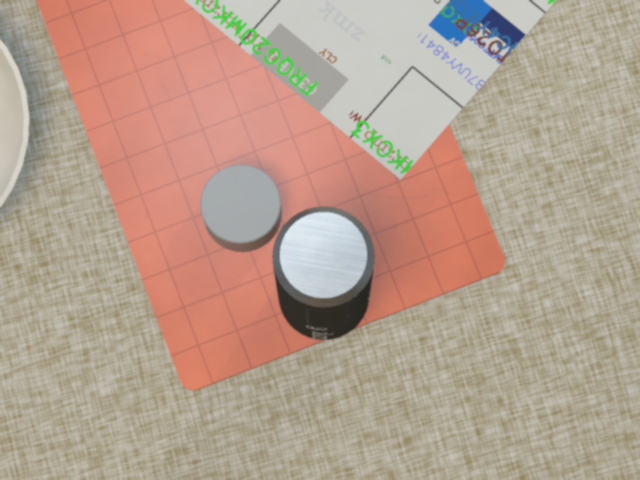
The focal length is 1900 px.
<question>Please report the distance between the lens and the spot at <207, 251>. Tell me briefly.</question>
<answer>The camera depth at the spot at <207, 251> is 44.0 in.</answer>
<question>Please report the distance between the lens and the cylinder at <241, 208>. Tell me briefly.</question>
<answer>The camera depth at the cylinder at <241, 208> is 43.0 in.</answer>
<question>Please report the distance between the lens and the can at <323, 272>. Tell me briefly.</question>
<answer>The camera depth at the can at <323, 272> is 38.5 in.</answer>
